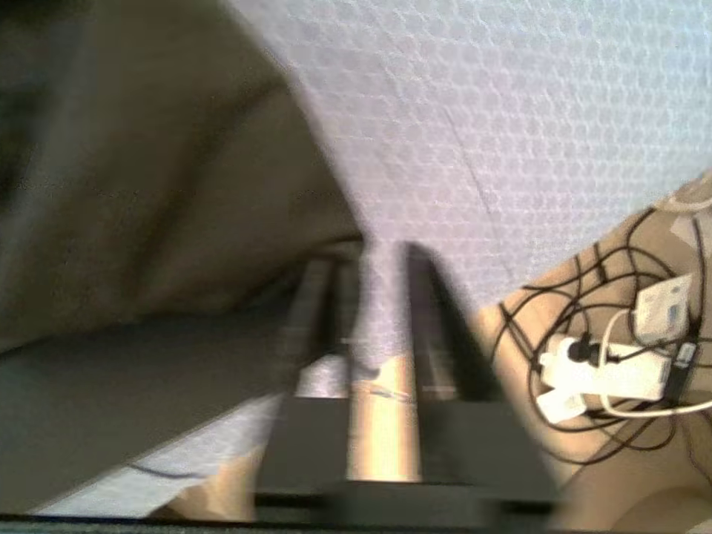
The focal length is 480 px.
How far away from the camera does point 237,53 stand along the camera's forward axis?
144 mm

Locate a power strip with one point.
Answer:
(609, 370)

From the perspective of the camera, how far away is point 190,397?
17.5 cm

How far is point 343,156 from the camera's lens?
18.8 cm

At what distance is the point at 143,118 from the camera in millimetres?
139

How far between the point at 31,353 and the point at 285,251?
0.320 feet

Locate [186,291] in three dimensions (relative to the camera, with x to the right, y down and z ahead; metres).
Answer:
(-0.059, 0.009, 0.164)

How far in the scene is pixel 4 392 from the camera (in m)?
0.162

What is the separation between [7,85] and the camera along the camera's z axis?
0.144 meters

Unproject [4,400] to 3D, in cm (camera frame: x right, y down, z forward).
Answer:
(-12.3, 4.7, 16.2)

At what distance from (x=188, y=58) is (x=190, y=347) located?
0.097 metres

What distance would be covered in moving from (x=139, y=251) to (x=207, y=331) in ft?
0.127

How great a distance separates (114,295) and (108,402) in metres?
0.041

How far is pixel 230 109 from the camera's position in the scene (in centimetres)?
14.8

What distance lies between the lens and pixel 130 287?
159 mm
